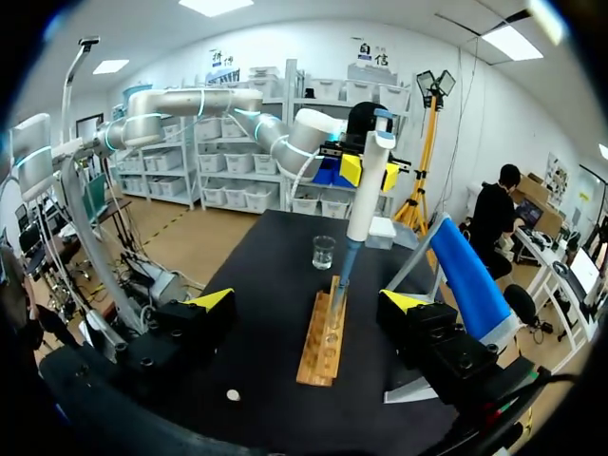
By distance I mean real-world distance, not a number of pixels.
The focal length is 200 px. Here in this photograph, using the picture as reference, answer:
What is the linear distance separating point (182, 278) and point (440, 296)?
5.680 feet

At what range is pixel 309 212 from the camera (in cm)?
220.6

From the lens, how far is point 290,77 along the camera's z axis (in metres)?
1.541

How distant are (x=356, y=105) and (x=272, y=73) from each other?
199.6 cm

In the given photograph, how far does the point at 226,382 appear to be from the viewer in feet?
0.888

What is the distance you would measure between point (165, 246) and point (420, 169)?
8.912 feet

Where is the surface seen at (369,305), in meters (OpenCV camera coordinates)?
(0.159, 0.217, 0.473)

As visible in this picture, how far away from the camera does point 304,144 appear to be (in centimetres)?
42.2

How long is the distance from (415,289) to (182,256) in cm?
191.7

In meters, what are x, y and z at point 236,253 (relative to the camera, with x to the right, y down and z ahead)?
(-0.239, 0.104, 0.632)

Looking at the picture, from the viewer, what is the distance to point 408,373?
0.291 m

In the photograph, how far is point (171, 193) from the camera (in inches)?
98.62

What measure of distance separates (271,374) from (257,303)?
0.193 m

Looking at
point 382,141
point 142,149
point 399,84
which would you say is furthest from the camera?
point 142,149

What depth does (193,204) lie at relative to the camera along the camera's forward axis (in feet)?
8.109

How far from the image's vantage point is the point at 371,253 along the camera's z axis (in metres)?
0.672

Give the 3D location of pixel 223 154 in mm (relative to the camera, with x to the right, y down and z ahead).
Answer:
(-971, -777, 2080)

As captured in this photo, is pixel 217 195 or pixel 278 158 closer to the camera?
pixel 278 158

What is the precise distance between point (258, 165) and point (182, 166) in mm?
1417

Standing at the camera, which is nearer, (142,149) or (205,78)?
(205,78)

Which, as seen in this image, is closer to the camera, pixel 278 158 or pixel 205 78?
pixel 278 158

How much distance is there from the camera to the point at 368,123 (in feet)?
0.850

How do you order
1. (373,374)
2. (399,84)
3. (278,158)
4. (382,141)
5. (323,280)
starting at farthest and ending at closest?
(399,84), (323,280), (278,158), (373,374), (382,141)
